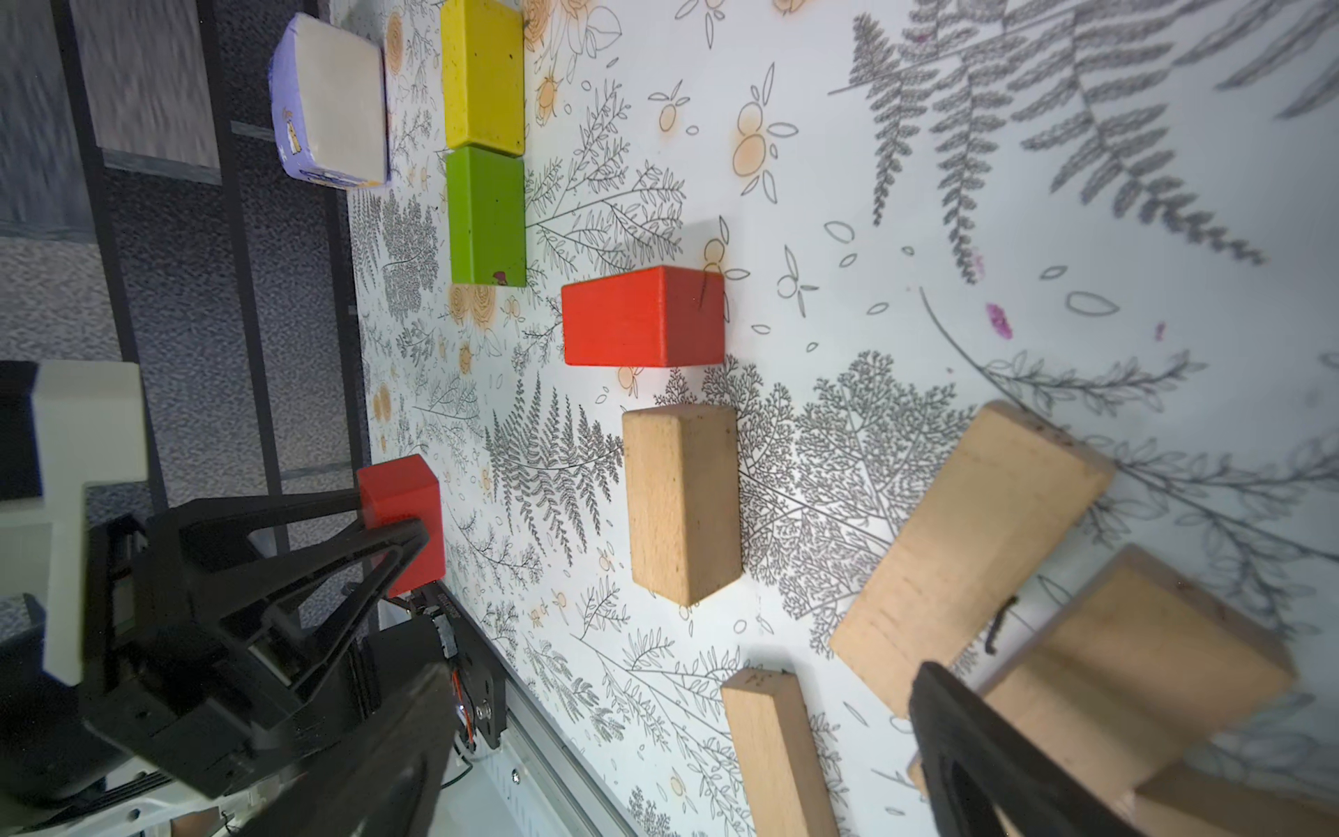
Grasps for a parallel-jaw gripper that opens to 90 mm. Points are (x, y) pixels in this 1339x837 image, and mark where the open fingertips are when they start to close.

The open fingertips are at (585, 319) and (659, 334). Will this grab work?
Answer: No

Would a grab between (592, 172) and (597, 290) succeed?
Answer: No

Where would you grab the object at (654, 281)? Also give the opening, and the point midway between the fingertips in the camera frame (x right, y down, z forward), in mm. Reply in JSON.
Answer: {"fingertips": [[652, 259], [654, 385]], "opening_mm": 45, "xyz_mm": [-8, -35, 179]}

